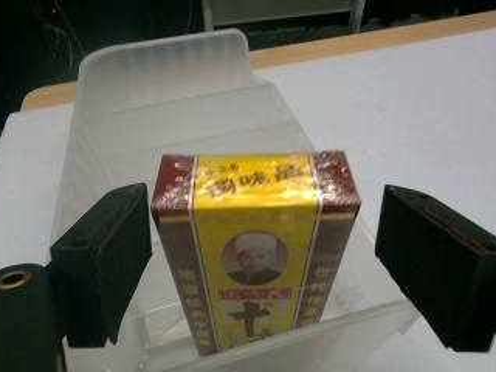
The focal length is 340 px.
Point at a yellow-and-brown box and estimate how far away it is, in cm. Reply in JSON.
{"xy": [254, 213], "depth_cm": 9.4}
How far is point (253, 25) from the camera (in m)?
1.811
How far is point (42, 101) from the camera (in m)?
0.412
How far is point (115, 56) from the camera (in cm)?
25.0
